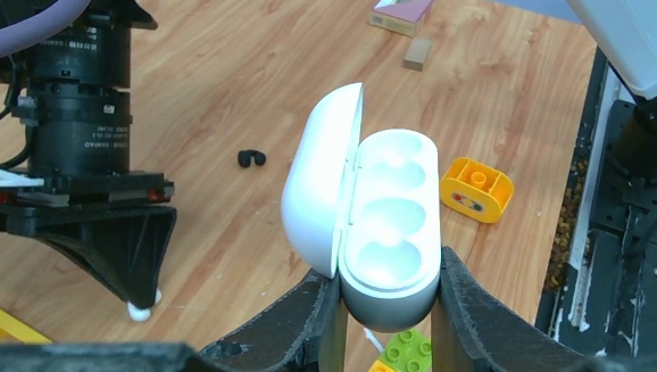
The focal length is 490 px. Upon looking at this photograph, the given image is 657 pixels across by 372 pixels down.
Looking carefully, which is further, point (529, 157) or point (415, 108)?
point (415, 108)

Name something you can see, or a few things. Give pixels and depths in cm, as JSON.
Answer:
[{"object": "case", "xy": [383, 208], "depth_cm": 11.9}]

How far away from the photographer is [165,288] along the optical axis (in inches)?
16.13

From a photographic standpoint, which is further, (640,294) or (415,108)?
(415,108)

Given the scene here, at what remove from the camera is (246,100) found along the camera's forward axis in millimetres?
556

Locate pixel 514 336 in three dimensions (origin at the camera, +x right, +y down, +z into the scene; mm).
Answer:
(31, 25, 78)

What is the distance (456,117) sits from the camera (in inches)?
20.96

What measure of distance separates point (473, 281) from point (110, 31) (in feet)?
0.950

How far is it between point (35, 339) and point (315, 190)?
1.141 feet

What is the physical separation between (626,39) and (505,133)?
196 millimetres

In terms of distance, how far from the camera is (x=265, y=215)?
453 millimetres

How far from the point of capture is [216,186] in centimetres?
47.8

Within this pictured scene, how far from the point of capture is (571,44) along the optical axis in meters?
0.624

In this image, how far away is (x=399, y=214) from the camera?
0.119 meters

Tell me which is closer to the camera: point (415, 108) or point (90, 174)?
point (90, 174)

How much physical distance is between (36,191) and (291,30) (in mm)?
418

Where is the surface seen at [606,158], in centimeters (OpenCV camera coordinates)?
(29.1, -2.9, 48.0)

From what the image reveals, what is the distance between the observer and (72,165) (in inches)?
12.57
